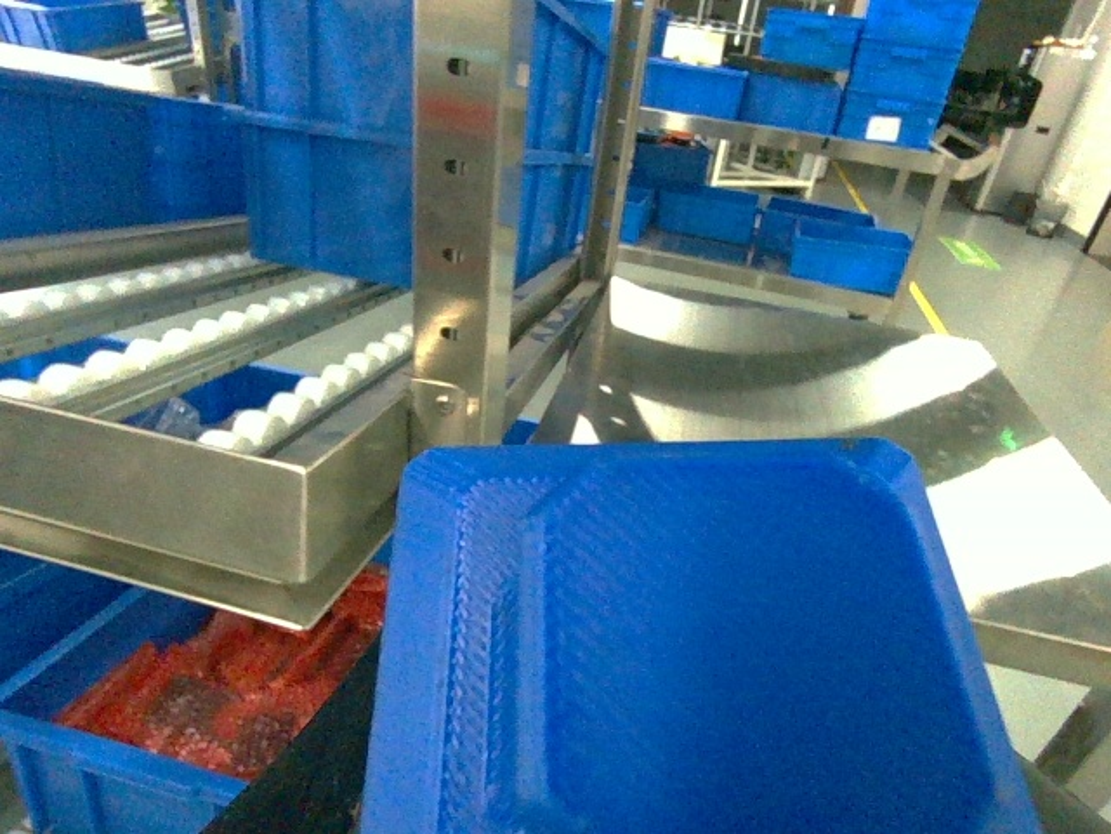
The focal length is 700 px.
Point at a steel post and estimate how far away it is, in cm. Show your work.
Pixel: (467, 209)
Edges: (414, 223), (516, 225)
Size in the image = √((516 − 414)² + (225 − 223)²) = 102 px
True size ≈ 6.0 cm
Distance from the camera = focal length × true size ÷ size in the image = 700 × 6.0 ÷ 102 = 41.2 cm
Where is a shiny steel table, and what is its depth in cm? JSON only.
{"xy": [783, 372], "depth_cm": 85.4}
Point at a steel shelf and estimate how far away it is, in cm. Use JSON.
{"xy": [209, 497], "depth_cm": 35.5}
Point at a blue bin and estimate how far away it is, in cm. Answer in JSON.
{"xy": [103, 774], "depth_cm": 60.8}
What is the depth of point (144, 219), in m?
0.880
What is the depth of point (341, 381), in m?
0.537
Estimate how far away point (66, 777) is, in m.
0.637
